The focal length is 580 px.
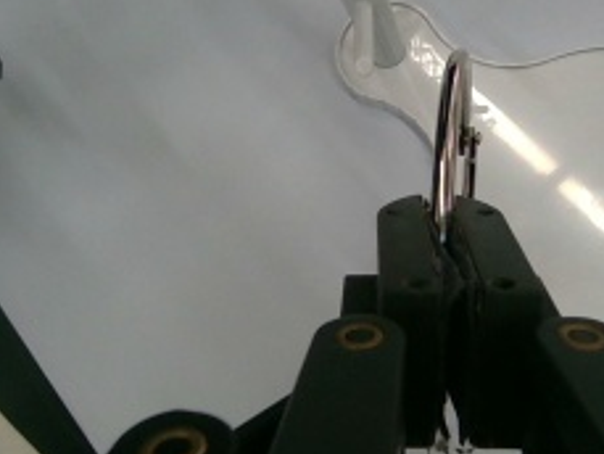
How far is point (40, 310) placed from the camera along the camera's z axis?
380 mm

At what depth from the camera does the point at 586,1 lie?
286 millimetres

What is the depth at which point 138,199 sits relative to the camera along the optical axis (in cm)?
36.5

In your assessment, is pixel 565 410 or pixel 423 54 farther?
pixel 423 54

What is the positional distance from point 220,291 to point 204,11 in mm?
172

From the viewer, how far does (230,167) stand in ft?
1.137

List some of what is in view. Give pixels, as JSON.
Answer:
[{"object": "metal key ring", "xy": [454, 120]}]

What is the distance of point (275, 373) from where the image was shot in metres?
0.326

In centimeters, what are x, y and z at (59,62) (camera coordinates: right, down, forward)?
(-15.5, -10.7, 39.4)

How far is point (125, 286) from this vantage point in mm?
362

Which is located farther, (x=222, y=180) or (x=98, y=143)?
(x=98, y=143)

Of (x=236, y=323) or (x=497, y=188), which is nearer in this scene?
(x=497, y=188)

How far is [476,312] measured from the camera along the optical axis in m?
0.079

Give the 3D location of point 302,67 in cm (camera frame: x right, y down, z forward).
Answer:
(0.1, -9.4, 33.8)

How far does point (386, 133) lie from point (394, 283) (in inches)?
9.68

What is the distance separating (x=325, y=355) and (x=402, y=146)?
256mm

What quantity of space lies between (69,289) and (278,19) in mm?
207

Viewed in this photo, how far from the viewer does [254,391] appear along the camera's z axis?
329 millimetres
